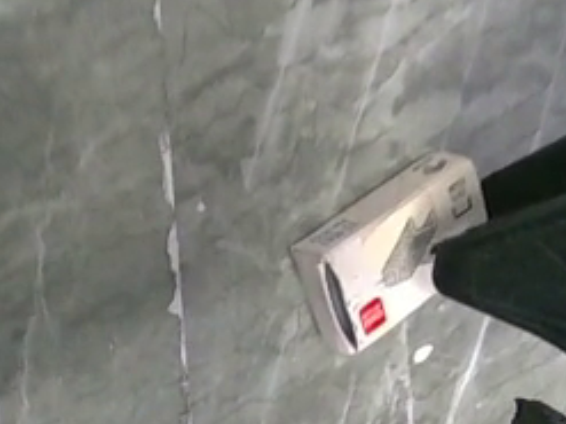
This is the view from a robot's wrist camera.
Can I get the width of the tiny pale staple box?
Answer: 33 mm.
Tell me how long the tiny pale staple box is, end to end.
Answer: 58 mm.
